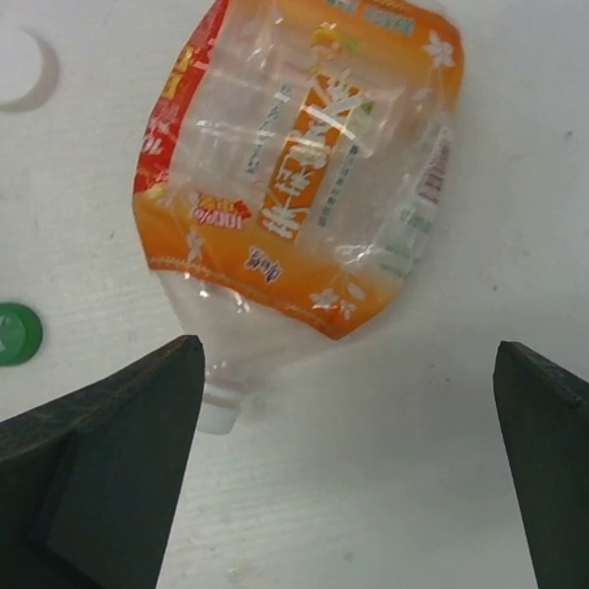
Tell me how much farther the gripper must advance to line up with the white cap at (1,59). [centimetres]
Approximately 16.8 centimetres

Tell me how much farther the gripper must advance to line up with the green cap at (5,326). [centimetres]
Approximately 6.6 centimetres

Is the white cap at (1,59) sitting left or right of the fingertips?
Left

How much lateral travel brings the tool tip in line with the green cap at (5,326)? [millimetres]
Left 157 millimetres

